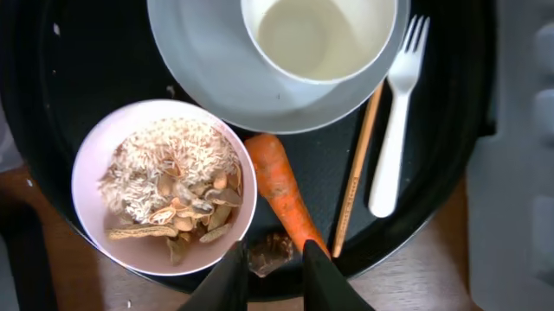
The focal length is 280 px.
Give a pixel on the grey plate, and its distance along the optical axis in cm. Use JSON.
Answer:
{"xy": [208, 82], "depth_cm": 22.2}

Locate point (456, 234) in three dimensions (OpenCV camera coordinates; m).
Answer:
(0.166, 0.073, 0.257)

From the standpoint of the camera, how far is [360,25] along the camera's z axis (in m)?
0.218

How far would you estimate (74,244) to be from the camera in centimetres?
23.9

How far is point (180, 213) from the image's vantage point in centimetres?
20.4

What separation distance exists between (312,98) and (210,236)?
0.133 m

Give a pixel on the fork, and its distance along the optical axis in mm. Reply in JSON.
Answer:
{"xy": [394, 130], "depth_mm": 228}

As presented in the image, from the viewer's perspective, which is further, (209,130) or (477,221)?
(477,221)

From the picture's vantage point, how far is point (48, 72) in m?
0.217

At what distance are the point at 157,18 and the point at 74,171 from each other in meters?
0.123

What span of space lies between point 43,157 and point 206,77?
142 millimetres

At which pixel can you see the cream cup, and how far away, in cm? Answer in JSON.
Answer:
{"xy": [316, 39], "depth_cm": 22.2}

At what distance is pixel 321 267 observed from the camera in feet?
0.238

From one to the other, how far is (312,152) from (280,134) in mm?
31

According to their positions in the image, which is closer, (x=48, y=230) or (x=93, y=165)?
(x=93, y=165)

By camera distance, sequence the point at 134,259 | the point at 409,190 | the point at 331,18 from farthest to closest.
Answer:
the point at 409,190 → the point at 331,18 → the point at 134,259

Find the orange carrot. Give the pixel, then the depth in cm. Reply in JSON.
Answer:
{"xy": [286, 192], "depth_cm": 21.3}

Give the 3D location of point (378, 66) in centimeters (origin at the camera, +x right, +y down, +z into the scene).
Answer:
(7.8, -6.9, 21.6)

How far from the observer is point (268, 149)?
0.206m

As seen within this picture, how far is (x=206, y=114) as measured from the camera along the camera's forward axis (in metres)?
0.182

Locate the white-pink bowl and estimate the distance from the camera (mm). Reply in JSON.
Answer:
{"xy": [164, 187], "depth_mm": 202}

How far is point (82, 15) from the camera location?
213 millimetres
